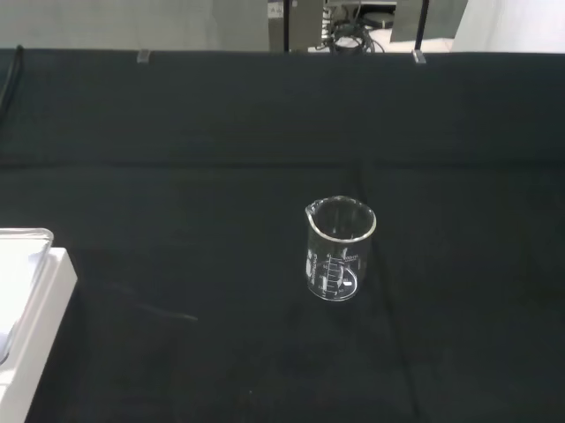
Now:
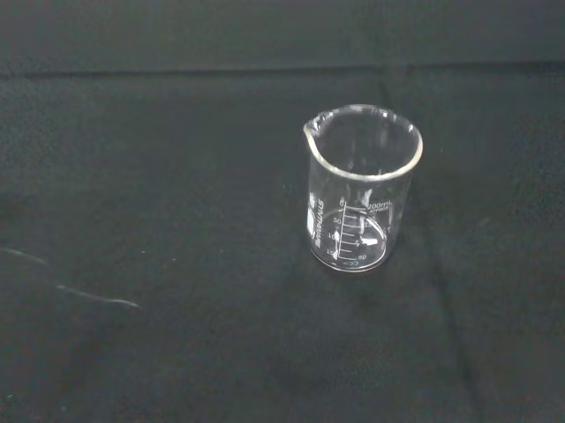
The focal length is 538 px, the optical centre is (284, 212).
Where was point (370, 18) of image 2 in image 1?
[348, 125]
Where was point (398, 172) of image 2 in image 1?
[362, 237]
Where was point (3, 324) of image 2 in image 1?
[110, 330]
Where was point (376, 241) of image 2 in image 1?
[350, 280]
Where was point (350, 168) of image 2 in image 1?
[334, 234]
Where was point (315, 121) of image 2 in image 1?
[312, 205]
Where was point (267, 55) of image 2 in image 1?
[274, 151]
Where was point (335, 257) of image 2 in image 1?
[324, 291]
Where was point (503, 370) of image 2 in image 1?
[426, 362]
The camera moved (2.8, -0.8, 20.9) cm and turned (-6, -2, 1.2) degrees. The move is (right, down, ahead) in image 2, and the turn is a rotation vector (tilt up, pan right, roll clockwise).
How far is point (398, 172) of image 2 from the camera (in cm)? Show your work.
Match in image 1: (362, 237)
Lens distortion: small
Corrected for the turn = (362, 237) rotated by (6, 2, -1.2) degrees = (381, 179)
Disparity in x = 381 - 398 = -17 px
Pixels from centre = 381 - 284 = 97 px
Depth = (focal length × move right - pixels from centre × move ahead) / disparity = (538 × 2.8 - 97 × 20.9) / (-17) = (1506.4 - 2027.3) / (-17) = -520.9 / (-17) = 30.6 cm
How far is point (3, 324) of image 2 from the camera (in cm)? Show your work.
Match in image 1: (110, 330)
Lens distortion: small
Corrected for the turn = (110, 330) rotated by (6, 2, -1.2) degrees = (135, 274)
Disparity in x = 135 - 3 = 132 px
Pixels from centre = 135 - 284 = -149 px
Depth = (focal length × move right - pixels from centre × move ahead) / disparity = (538 × 2.8 - (-149) × 20.9) / 132 = (1506.4 - (-3114.1)) / 132 = 4620.5 / 132 = 35.0 cm
